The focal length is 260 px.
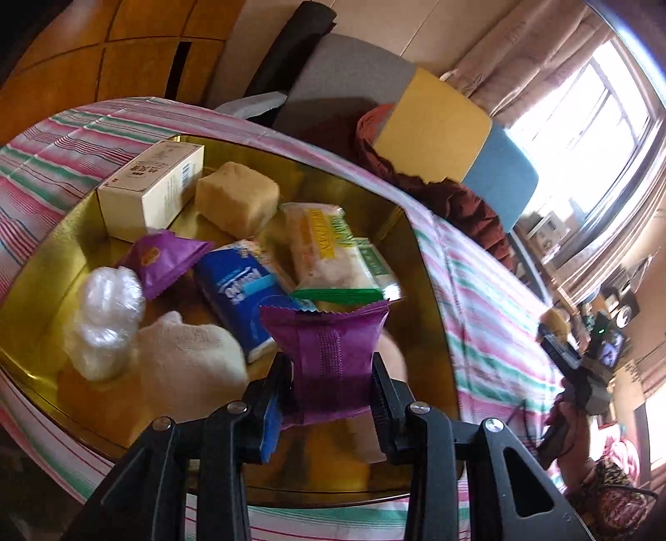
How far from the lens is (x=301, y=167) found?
0.25 m

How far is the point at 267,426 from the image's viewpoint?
6.9cm

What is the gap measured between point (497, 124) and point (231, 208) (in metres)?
1.17

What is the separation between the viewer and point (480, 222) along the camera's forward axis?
2.014 ft

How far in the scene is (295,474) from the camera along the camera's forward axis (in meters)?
0.12

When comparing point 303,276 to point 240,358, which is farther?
point 303,276

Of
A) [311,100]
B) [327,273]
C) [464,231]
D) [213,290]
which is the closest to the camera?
[213,290]

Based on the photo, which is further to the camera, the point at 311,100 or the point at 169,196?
the point at 311,100

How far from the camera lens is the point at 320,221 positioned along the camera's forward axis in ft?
0.62

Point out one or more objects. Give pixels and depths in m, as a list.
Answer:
- gold tray (417, 260): 0.221 m
- crinkled purple snack packet (329, 354): 0.097 m

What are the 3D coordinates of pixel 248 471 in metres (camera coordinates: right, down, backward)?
(-0.044, 0.100, -0.111)

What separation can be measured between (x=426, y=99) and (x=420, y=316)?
942mm

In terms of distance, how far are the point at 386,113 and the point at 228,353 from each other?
93.4cm

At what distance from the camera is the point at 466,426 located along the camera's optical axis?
0.07 metres

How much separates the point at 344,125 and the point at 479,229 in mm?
508

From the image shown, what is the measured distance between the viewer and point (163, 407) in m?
0.08

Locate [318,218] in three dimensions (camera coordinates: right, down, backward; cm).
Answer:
(-0.7, -5.5, -19.1)

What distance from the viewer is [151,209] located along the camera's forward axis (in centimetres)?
14.6
